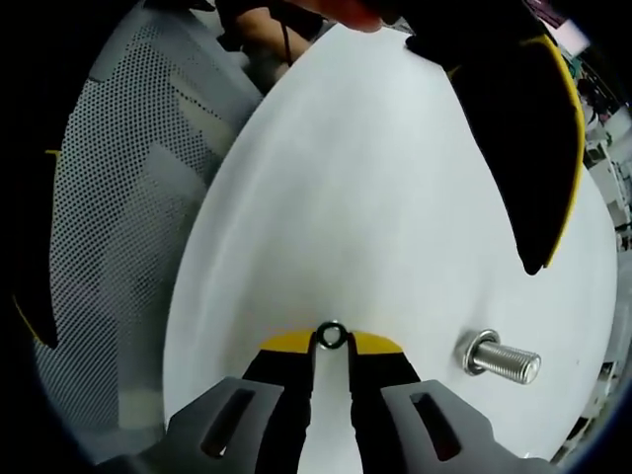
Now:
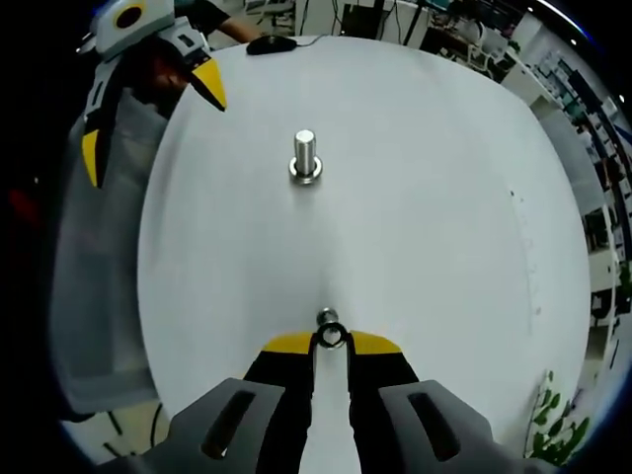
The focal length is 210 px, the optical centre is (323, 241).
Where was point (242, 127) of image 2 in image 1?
[413, 205]
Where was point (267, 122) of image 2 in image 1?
[452, 218]
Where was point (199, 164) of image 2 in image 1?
[316, 249]
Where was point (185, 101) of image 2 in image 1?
[301, 74]
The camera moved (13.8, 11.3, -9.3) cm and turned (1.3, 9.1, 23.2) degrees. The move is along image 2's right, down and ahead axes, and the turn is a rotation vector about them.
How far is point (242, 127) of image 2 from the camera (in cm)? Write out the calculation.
In image 1: (413, 205)
Lens distortion: too large to triangulate
Depth: about 24.0 cm
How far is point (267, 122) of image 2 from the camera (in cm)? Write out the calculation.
In image 1: (452, 218)
Lens distortion: too large to triangulate
Depth: about 24.4 cm
